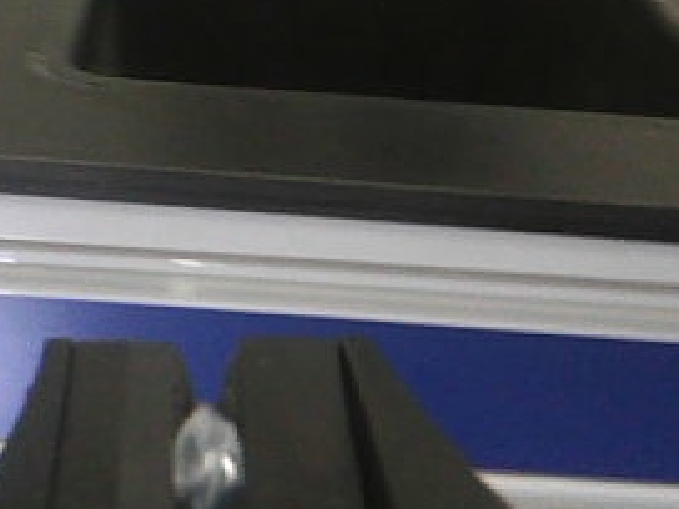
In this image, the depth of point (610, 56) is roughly 1212 millimetres.
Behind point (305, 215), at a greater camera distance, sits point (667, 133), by 121 millimetres.
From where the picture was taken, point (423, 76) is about 1273 millimetres away.
